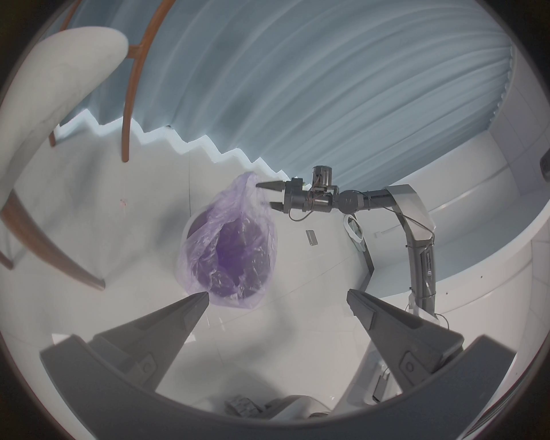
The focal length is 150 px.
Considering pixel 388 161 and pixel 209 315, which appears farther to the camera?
pixel 388 161

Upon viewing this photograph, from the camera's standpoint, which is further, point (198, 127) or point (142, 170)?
point (198, 127)

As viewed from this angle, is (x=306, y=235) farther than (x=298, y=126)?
Yes

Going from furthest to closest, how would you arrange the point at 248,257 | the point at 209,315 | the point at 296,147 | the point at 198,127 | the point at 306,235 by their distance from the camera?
the point at 306,235, the point at 296,147, the point at 198,127, the point at 209,315, the point at 248,257

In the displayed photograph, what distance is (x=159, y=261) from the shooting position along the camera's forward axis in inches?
14.69

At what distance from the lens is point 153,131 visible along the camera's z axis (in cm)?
48.9

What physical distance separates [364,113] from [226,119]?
0.752 metres

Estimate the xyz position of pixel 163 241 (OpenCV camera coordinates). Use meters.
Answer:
(-0.357, 0.067, 0.404)

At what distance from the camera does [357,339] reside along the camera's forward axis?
975 millimetres

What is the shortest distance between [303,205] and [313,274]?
66.8 cm

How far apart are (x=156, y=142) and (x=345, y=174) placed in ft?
4.581

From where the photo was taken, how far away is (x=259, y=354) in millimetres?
447

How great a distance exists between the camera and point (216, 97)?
44.0 centimetres

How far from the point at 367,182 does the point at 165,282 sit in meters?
1.914

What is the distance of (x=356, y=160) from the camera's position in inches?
42.76

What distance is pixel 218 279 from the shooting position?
0.823ft

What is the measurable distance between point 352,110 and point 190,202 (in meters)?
0.914

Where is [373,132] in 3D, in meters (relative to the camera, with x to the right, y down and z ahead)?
(0.671, -0.599, 0.805)

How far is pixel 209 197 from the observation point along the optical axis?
1.979 ft

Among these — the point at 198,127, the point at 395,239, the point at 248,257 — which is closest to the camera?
the point at 248,257

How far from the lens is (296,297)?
0.713m

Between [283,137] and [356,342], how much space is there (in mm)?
1698

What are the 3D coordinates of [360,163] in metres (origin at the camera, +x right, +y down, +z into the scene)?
(0.744, -0.493, 1.136)
